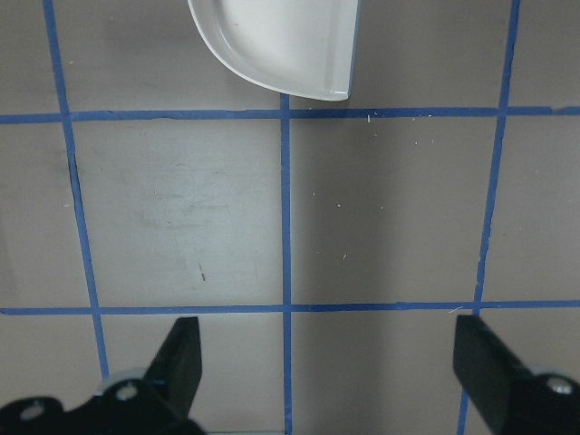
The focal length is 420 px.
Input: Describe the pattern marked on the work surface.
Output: Blue lines cross the surface to form a grid.
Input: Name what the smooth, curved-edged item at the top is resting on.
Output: The grey surface
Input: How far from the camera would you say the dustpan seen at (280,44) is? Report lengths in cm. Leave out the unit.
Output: 44.4
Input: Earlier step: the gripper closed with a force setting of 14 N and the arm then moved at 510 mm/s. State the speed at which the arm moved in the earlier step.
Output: The arm moved at 510 mm/s.
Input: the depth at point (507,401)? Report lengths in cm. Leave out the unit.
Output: 10.3
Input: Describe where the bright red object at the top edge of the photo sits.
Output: The object at the top edge is white, not red, and it lies on the grey surface.
